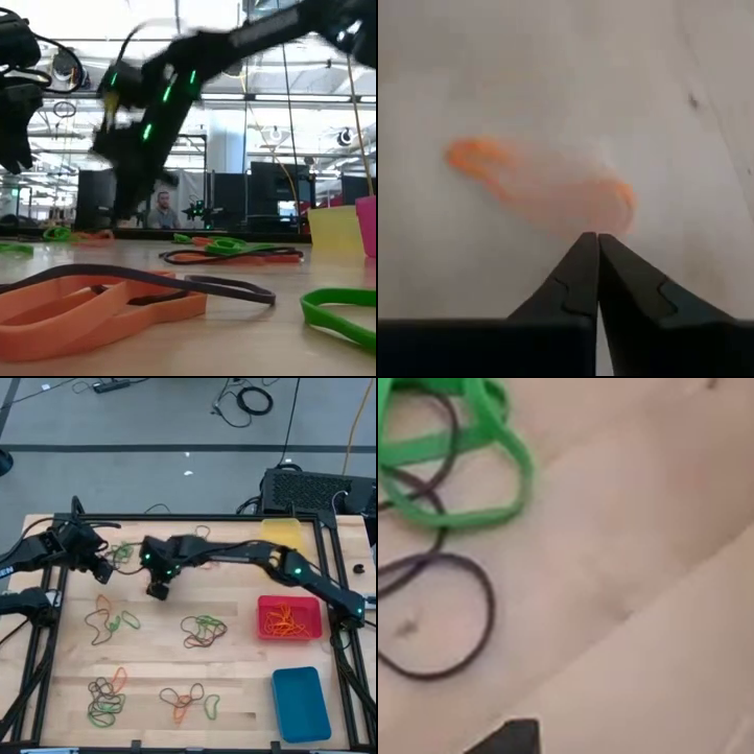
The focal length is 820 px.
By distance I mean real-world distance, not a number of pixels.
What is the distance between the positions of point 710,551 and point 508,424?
66 mm

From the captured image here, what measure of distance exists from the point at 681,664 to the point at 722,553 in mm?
34

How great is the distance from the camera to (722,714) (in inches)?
8.65

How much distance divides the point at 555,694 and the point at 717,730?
0.148ft

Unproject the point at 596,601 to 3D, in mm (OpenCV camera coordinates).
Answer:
(8, 10, 221)

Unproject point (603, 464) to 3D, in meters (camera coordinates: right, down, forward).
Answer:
(0.011, -0.028, 0.230)

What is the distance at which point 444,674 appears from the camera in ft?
0.687

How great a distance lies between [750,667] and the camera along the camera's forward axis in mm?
224

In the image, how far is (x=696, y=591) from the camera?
0.226 m

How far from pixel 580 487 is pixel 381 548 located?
2.21 inches

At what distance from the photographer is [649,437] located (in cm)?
23.4

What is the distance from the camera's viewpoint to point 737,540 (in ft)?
0.759

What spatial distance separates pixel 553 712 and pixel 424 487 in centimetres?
6.8

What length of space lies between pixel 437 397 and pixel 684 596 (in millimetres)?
85

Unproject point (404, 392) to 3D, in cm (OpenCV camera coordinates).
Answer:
(-4.3, -4.6, 22.5)

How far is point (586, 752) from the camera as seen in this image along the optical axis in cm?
21.2

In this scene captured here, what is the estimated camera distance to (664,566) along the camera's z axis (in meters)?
0.226

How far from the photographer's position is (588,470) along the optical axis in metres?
0.229
